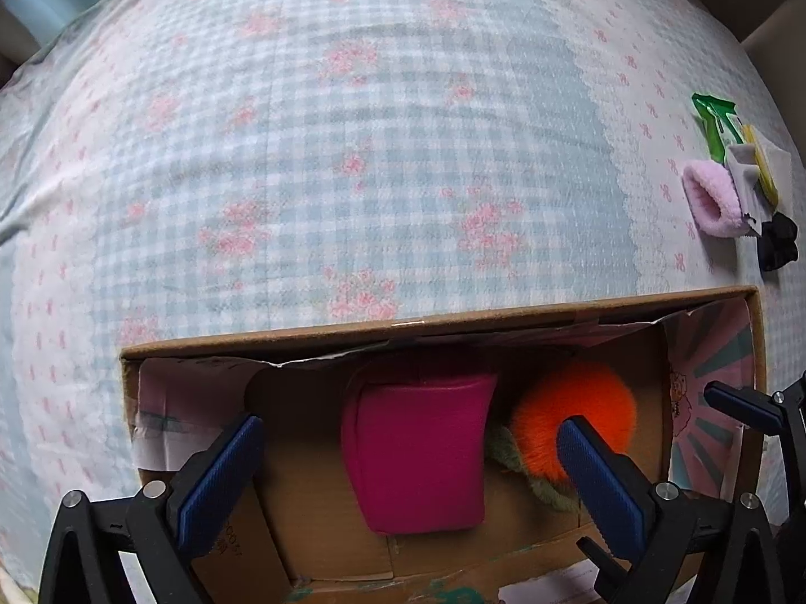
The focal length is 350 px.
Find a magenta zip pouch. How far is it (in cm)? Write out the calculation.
Location: (421, 458)
Edges: (340, 434), (484, 449)
Apparent size = sqrt((484 - 340)^2 + (449 - 434)^2) = 145 px
Real size: about 6.5 cm
Depth = focal length * real size / apparent size = 350 * 6.5 / 145 = 15.7 cm
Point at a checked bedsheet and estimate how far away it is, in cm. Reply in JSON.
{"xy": [356, 142], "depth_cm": 21.2}
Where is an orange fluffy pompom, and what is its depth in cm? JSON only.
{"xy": [581, 389], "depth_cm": 16.0}
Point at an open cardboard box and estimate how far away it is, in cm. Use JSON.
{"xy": [441, 325], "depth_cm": 11.0}
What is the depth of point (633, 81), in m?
0.232
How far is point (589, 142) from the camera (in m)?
0.226
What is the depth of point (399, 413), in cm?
14.0
